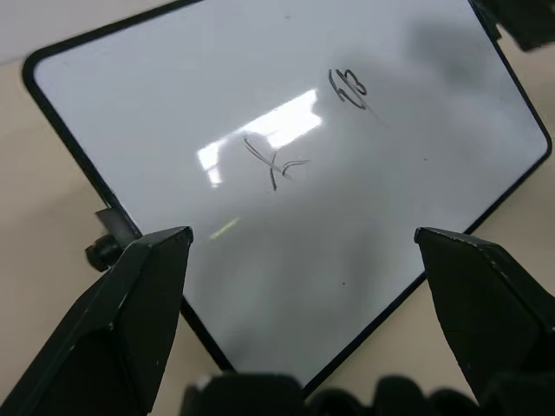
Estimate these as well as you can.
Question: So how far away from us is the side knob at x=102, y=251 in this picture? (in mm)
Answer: Looks like 139 mm.

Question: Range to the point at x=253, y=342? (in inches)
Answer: 6.2 in or so.

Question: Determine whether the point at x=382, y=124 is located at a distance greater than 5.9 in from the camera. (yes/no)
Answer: Yes.

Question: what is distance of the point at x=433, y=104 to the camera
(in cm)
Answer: Roughly 21.7 cm.

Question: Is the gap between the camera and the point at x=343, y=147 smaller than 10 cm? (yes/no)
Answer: No.

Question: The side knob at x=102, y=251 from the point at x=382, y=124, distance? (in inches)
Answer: They're about 6.4 in apart.

